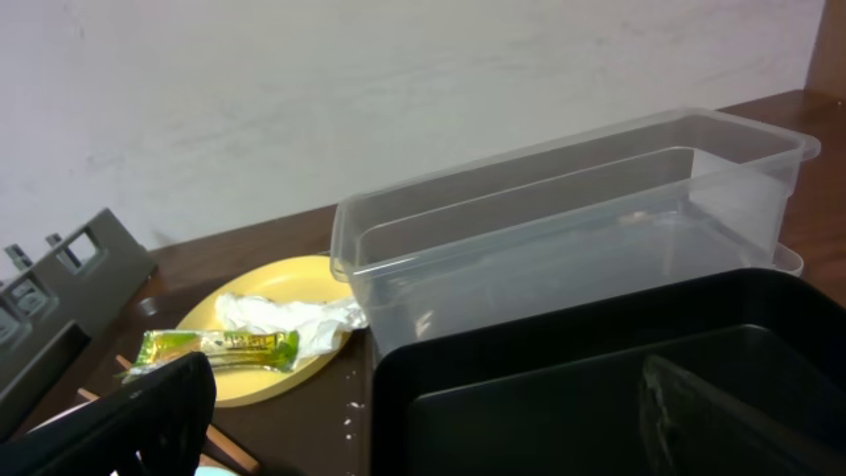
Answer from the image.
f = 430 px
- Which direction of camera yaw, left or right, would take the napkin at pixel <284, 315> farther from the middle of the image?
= right
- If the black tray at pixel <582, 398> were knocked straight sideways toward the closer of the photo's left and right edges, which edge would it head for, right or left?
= right
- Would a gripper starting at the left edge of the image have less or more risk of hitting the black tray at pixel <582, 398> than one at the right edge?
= less
